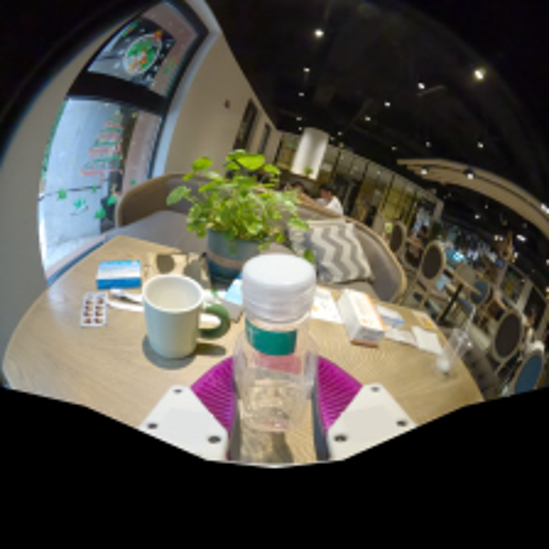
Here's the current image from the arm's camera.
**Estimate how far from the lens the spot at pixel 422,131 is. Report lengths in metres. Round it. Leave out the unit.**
2.58

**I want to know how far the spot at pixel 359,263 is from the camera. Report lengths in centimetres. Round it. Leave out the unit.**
130

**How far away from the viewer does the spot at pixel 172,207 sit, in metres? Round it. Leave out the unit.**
1.42

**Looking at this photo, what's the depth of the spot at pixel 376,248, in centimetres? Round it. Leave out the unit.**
140

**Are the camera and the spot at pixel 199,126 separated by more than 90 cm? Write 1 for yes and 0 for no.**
1

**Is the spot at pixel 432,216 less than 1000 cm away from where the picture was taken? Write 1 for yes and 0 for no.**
1

